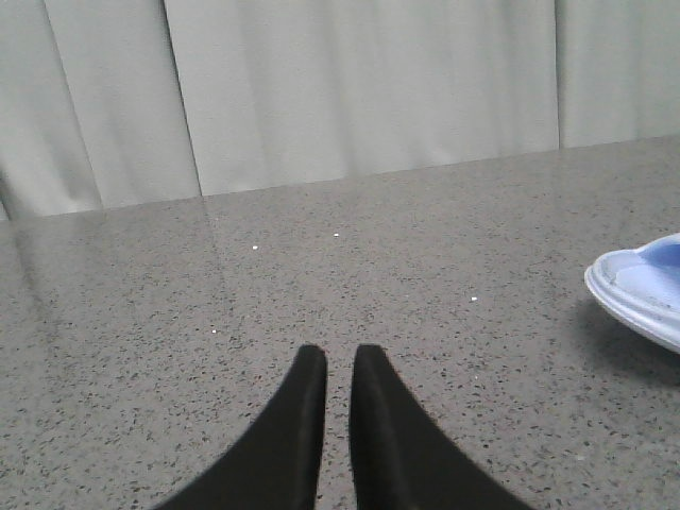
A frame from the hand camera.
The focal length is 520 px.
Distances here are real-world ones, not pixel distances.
Going straight from the point at (566, 283) to the point at (495, 252) covers 64 mm.
The point at (14, 316) and the point at (528, 373) are 366 mm apart.
Along the camera's viewing axis, the point at (556, 79) is 610 mm out.
